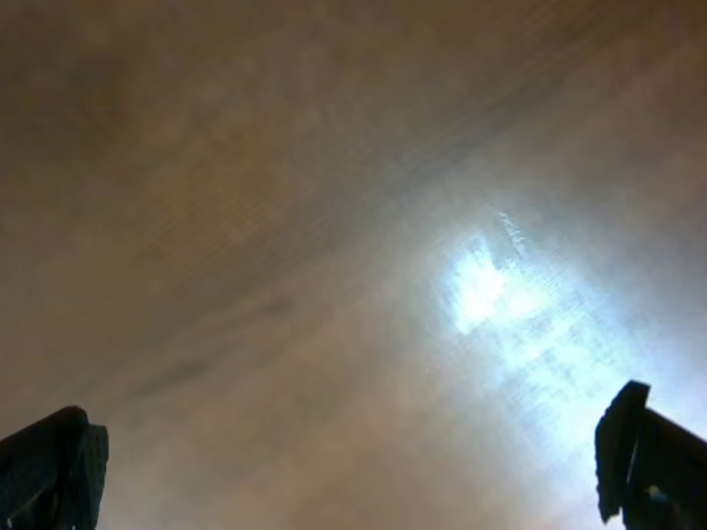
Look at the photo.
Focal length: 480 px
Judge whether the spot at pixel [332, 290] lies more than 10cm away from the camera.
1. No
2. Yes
2. Yes
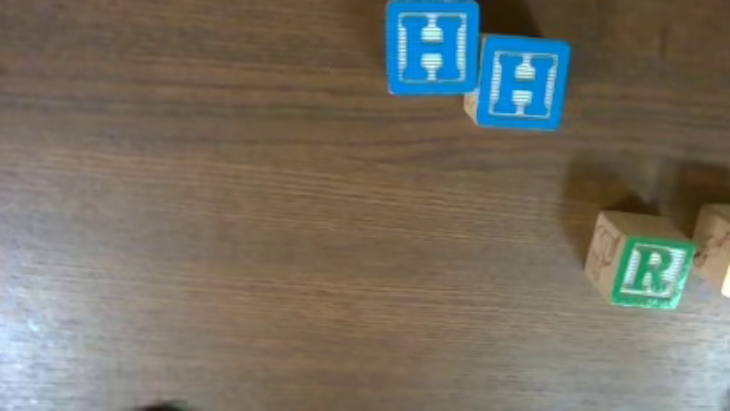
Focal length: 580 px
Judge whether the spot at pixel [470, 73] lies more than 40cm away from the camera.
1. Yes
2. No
2. No
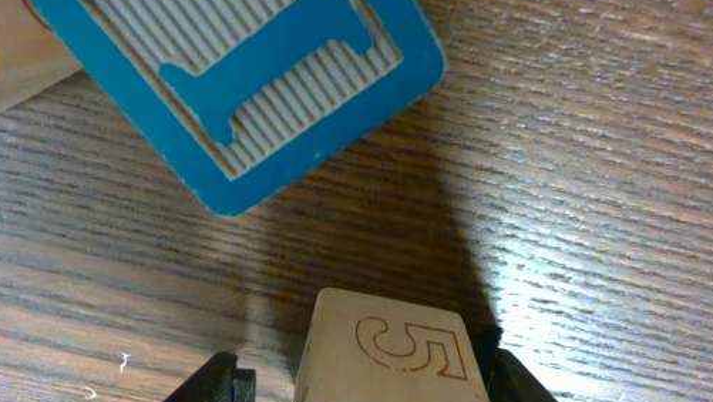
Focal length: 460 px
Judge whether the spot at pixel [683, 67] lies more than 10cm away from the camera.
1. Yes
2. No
2. No
